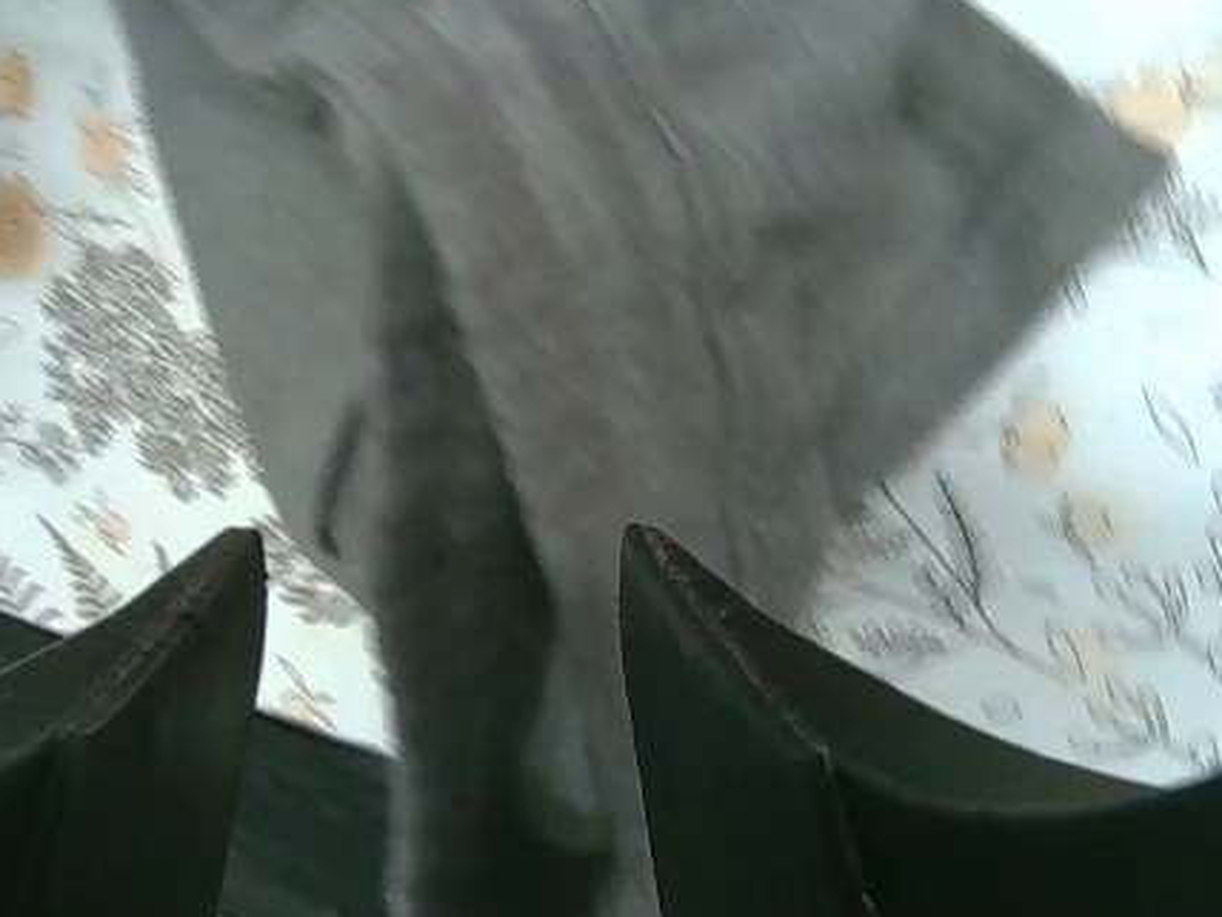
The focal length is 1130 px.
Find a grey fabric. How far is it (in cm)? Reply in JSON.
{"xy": [612, 192], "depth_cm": 16.6}
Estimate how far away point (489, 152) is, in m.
0.158
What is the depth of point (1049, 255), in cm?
20.8
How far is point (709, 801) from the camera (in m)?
0.092
